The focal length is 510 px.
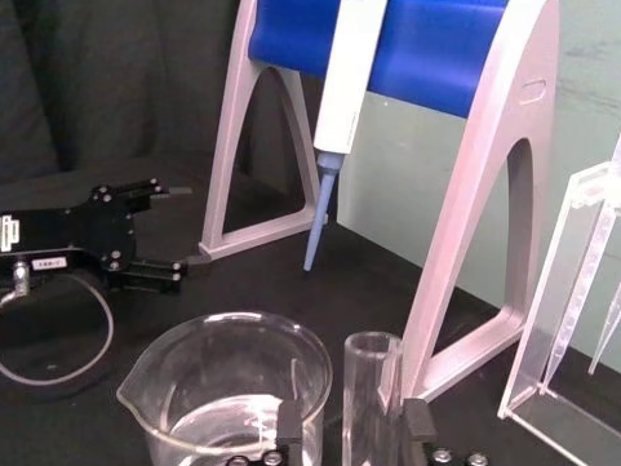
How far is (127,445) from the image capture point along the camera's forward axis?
0.338 metres

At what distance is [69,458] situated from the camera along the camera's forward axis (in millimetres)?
327

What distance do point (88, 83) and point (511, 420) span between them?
2.305 feet

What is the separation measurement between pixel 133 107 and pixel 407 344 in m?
0.623

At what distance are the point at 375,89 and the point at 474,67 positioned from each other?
0.259ft

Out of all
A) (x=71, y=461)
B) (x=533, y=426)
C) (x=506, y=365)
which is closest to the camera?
(x=71, y=461)

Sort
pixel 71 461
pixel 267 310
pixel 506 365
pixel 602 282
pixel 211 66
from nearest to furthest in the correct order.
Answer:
1. pixel 71 461
2. pixel 506 365
3. pixel 267 310
4. pixel 602 282
5. pixel 211 66

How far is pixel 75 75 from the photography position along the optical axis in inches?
28.91

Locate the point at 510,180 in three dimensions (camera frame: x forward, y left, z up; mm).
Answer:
(360, -142, 37)

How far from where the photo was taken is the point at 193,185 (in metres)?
0.736

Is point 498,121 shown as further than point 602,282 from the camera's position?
No

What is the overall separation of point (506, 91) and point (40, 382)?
0.351m

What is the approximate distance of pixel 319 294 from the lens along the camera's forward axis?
50.5 centimetres

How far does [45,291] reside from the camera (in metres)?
0.489

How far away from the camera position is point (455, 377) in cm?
39.2

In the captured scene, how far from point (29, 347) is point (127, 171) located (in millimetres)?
399

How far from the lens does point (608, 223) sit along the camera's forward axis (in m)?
0.287

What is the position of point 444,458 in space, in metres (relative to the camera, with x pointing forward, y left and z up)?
(0.137, -0.037, -0.063)

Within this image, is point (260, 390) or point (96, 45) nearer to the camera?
point (260, 390)

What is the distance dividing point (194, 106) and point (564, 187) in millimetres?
576

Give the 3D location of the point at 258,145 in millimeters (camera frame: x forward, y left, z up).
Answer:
(934, 93, 158)

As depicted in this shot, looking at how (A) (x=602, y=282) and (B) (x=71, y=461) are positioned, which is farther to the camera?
(A) (x=602, y=282)

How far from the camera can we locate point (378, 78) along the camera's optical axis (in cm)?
36.5
